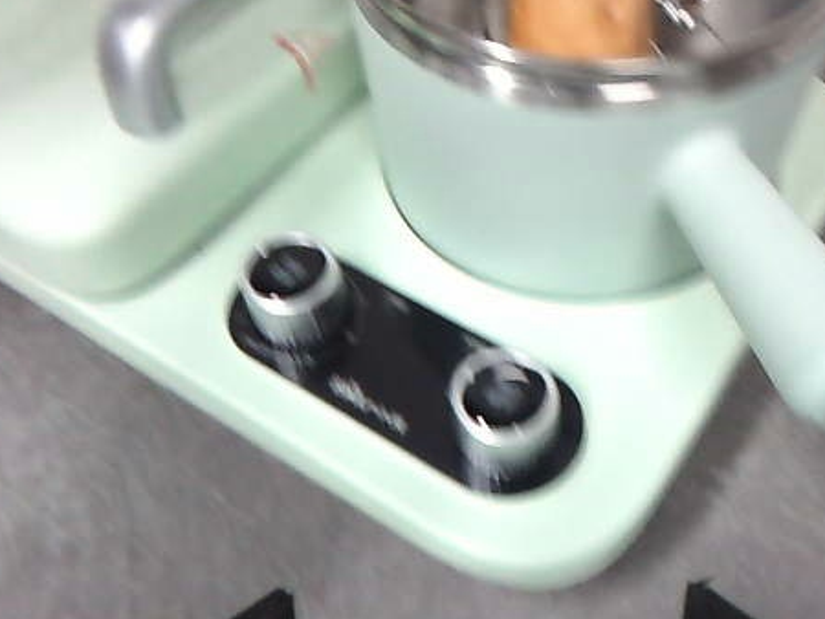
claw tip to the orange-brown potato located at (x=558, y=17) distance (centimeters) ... 21
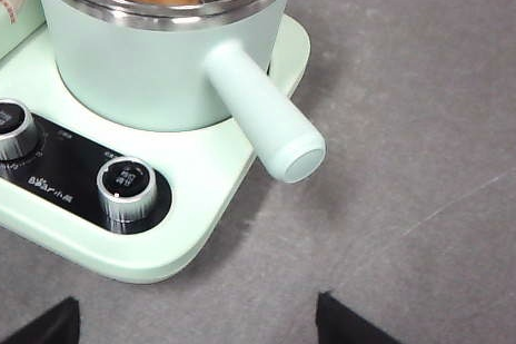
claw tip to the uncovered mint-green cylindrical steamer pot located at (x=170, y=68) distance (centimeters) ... 19
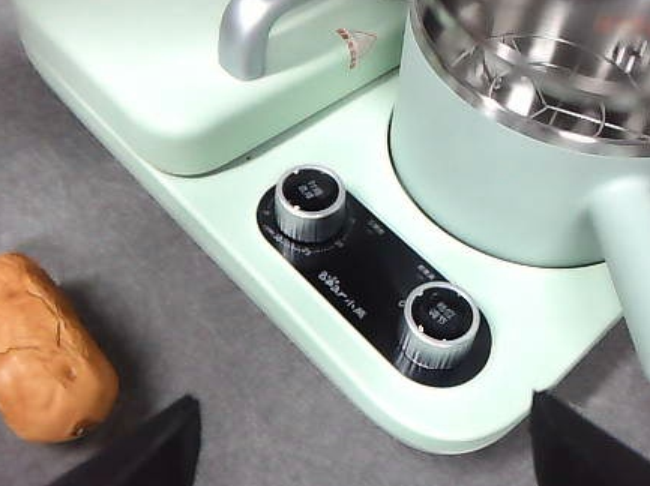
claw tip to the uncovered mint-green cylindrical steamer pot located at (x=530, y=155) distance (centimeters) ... 18
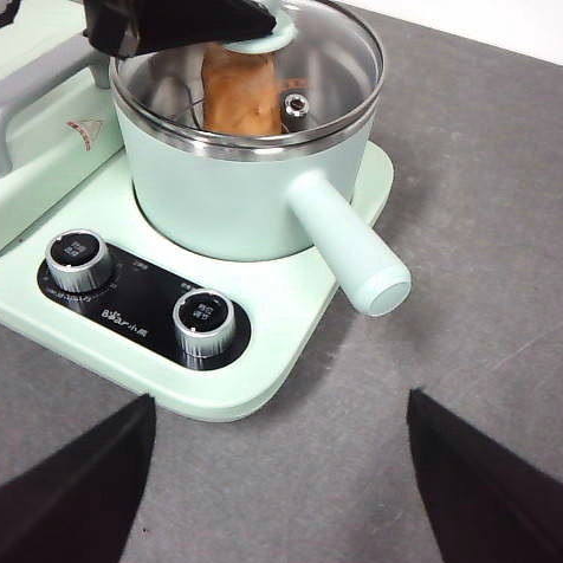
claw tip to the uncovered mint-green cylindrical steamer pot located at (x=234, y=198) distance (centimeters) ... 19
